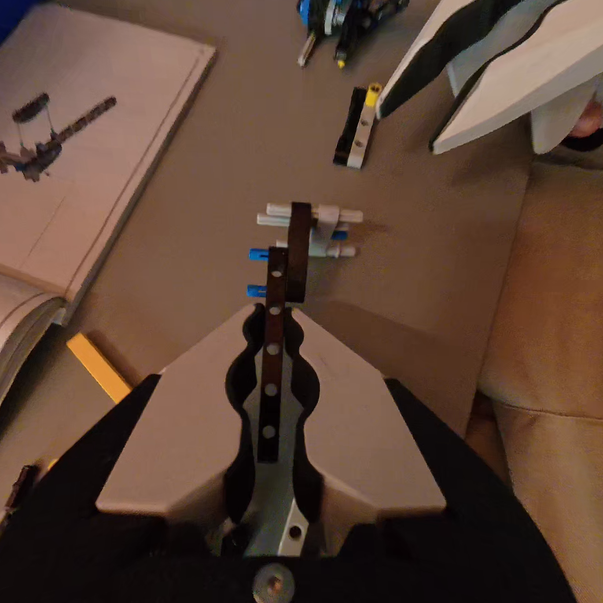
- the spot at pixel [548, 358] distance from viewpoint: 0.201 m.
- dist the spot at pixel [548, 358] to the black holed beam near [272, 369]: 0.164 m.
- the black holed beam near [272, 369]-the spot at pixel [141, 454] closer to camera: The spot at pixel [141, 454].
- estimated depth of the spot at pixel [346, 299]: 0.180 m.
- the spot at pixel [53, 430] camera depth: 0.141 m.
